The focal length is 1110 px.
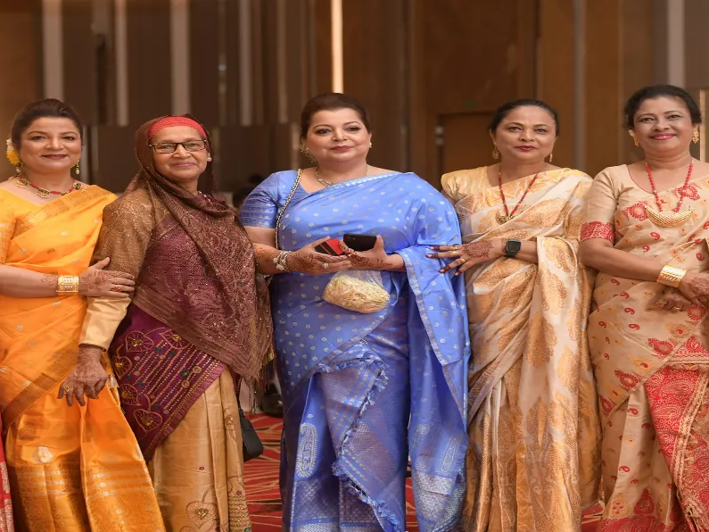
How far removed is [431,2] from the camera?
29.8 ft

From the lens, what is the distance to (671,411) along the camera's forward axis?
125 inches

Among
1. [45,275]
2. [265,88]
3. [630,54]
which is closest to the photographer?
[45,275]

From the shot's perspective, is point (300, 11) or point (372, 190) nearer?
point (372, 190)

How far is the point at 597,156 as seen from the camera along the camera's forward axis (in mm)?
8169

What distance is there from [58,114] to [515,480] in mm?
1663

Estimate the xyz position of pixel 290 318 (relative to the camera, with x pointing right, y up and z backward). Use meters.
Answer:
(-0.19, -0.15, -3.25)

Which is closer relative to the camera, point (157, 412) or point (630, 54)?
point (157, 412)

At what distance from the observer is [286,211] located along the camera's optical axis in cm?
323

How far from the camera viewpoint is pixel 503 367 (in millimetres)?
3279

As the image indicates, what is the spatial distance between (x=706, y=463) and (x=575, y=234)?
76cm

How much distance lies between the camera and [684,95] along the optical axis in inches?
127

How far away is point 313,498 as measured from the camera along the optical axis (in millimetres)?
3234

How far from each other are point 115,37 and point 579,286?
7155 millimetres

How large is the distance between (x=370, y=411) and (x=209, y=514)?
57 centimetres

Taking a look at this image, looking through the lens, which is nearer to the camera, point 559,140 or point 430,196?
point 430,196

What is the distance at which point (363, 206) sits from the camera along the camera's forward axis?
3.19 m

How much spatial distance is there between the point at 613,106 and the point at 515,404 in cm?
524

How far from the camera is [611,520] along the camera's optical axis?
3216 mm

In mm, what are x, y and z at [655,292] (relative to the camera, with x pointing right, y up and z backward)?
(858, -75, -3191)

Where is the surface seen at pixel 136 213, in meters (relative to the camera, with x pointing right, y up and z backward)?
(-0.58, 0.14, -2.96)

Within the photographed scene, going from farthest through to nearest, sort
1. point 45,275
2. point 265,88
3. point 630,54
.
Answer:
1. point 265,88
2. point 630,54
3. point 45,275
